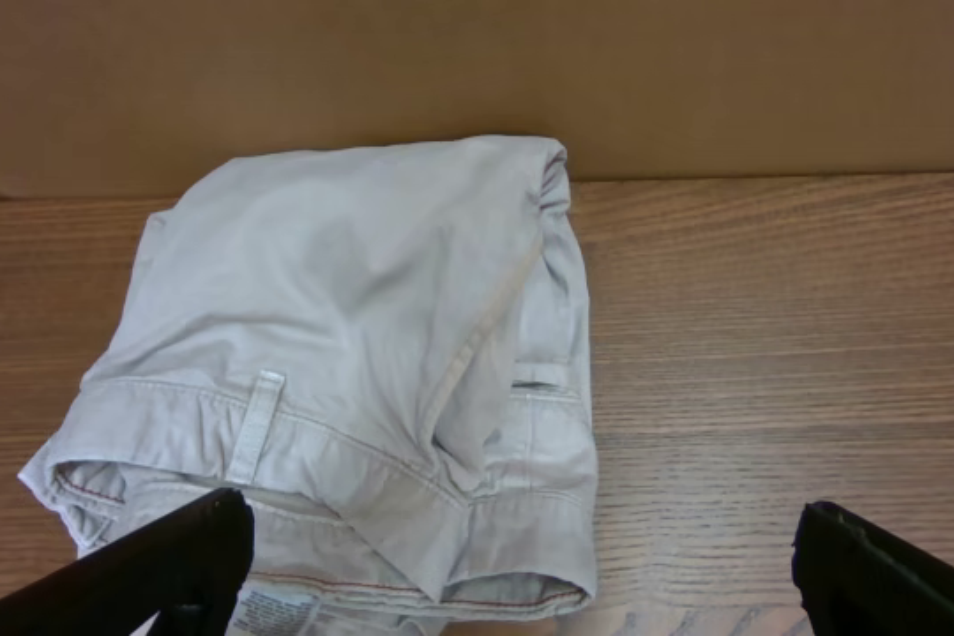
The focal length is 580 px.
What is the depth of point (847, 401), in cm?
32.7
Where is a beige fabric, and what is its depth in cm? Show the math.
Pixel: (338, 371)
Endpoints: (73, 404), (588, 378)
Apparent size = sqrt((588 - 73)**2 + (404 - 378)**2) = 516 px
Actual size ~ 24.7 cm
Depth = focal length * actual size / apparent size = 580 * 24.7 / 516 = 27.8 cm
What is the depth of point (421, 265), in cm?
27.3
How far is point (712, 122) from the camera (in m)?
0.327
